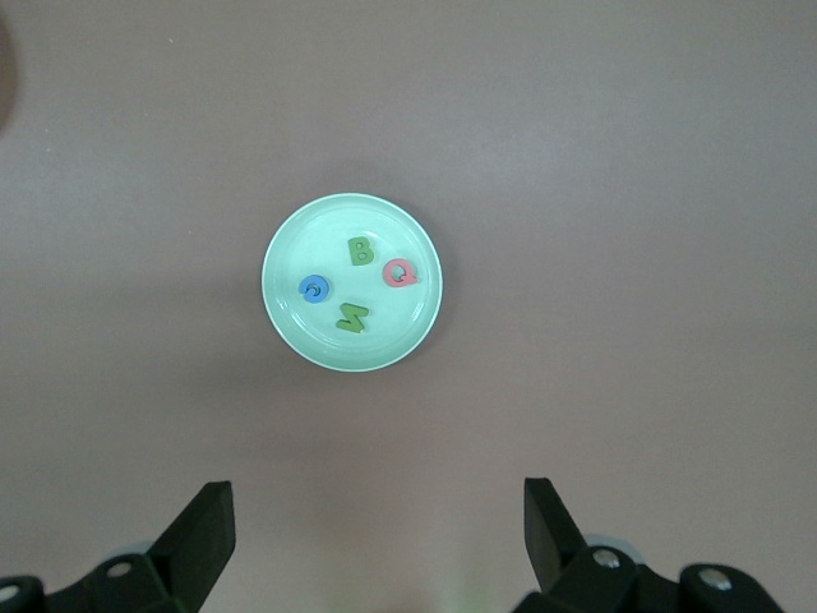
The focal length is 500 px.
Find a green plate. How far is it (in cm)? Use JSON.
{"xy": [352, 273], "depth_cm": 56.3}
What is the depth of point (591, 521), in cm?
62.1
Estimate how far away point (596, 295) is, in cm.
56.5
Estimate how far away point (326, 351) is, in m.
0.570
